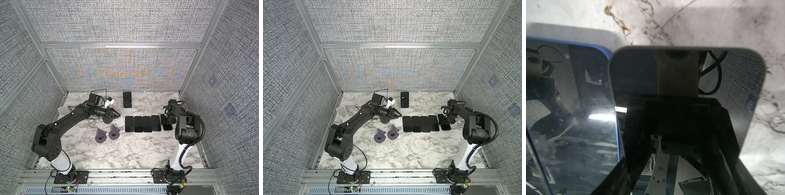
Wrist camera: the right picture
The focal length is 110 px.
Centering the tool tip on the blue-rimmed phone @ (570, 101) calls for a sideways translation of 7.0 centimetres to the left.
